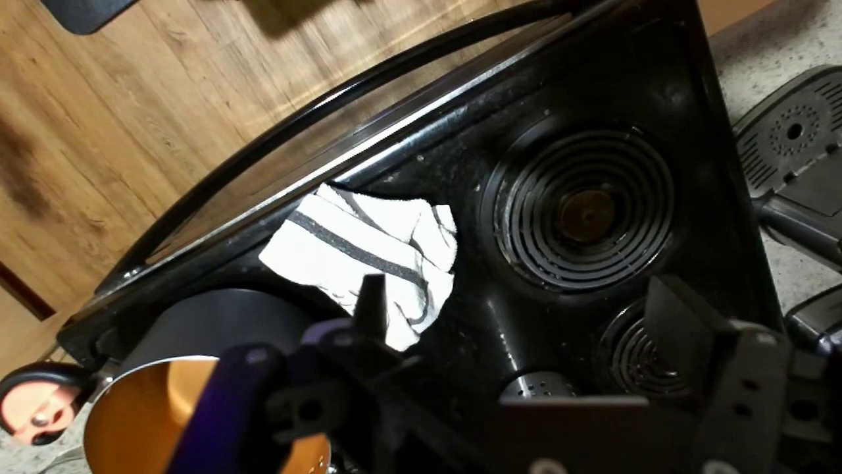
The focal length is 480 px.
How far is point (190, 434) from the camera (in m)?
0.085
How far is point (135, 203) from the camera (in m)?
1.423
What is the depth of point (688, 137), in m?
0.507
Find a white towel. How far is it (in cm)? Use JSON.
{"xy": [352, 236], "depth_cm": 45.9}
